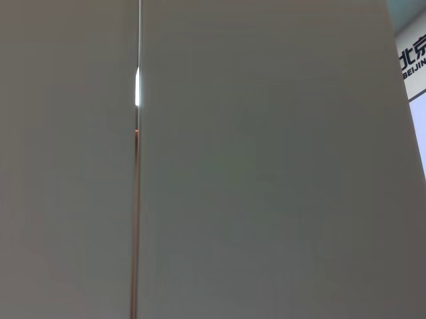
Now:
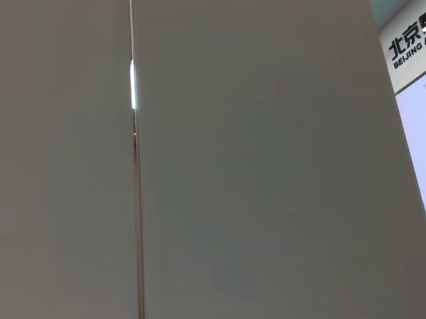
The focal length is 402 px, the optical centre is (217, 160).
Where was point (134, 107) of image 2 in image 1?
[138, 105]
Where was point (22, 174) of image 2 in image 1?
[17, 170]
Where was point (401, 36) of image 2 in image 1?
[412, 47]
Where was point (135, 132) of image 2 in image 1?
[137, 129]
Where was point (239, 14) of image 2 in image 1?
[251, 15]
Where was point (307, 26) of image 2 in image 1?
[320, 29]
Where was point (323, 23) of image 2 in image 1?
[337, 27]
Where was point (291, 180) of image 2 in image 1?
[297, 188]
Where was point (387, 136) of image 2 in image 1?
[399, 147]
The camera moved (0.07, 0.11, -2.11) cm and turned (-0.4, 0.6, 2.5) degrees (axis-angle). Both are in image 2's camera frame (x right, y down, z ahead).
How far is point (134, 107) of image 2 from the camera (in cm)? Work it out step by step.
Same point in image 1: (138, 105)
Lens distortion: small
With the camera's turn undone = (138, 105) rotated by (0.4, -0.6, -2.5) degrees = (131, 106)
Parallax in x = 131 - 134 = -3 px, too small to triangulate
Depth by eye ≈ 51.4 cm
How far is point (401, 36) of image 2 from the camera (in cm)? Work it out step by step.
Same point in image 1: (412, 47)
Lens distortion: small
With the camera's turn undone = (412, 47) rotated by (0.4, -0.6, -2.5) degrees = (402, 36)
Parallax in x = 402 - 401 = 1 px, too small to triangulate
Depth by eye ≈ 812.7 cm
